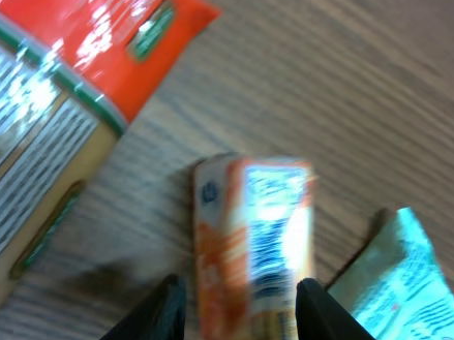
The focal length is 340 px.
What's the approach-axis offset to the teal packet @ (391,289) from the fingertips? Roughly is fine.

In the gripper's forward direction, the gap from the tips to the teal packet @ (391,289) measures 4 centimetres.

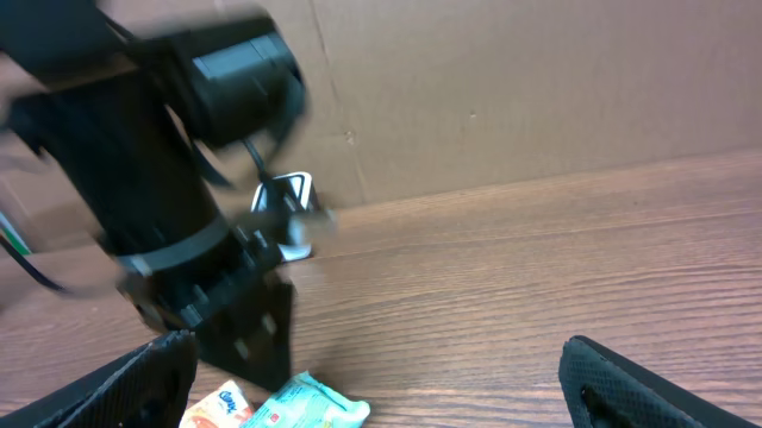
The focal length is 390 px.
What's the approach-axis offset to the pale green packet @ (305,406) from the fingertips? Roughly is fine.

In the gripper's forward direction, the gap from the tips to the pale green packet @ (305,406) measures 12 centimetres.

